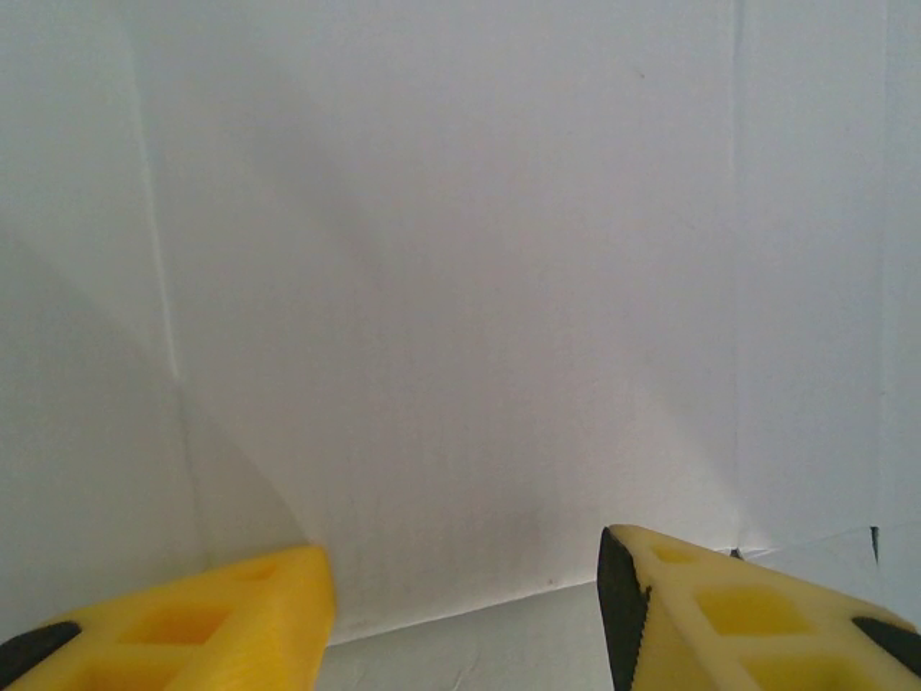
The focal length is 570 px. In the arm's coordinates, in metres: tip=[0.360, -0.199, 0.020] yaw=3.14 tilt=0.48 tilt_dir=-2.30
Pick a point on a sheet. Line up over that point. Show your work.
Sheet: pixel (461, 288)
Where the gripper would land: (446, 536)
Error right in the picture ≈ 0.004 m
Error up in the picture ≈ 0.044 m
Picture right, in the arm's axes = (cos(yaw), sin(yaw)) = (cos(3.14), sin(3.14)) = (-1.000, 0.002)
Picture up, in the arm's axes = (-sin(yaw), cos(yaw)) = (-0.002, -1.000)
Move = error right × picture right + error up × picture up = 0.004 × (-1.000, 0.002) + 0.044 × (-0.002, -1.000) = (-0.004, -0.044) m
New position = tip + move = (0.360, -0.199) + (-0.004, -0.044) = (0.356, -0.243) m
Distance to move = √((-0.004)² + (-0.044)²) = 0.044 m
Lined up before moving (within 0.02 m)? 0.044 ≥ 0.02, so no
